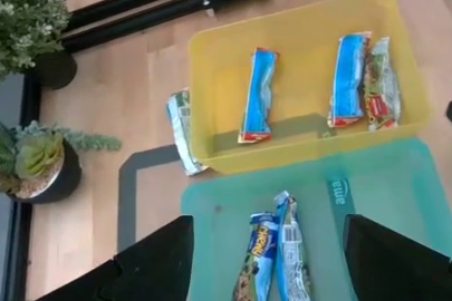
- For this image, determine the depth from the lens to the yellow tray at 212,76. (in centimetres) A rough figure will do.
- 51 centimetres.
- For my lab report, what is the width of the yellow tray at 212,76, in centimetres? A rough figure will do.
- roughly 26 centimetres
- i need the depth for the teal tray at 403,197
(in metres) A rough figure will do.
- It's roughly 0.40 metres from the lens.
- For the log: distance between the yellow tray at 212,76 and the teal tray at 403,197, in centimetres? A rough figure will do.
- About 29 centimetres, straight-line.
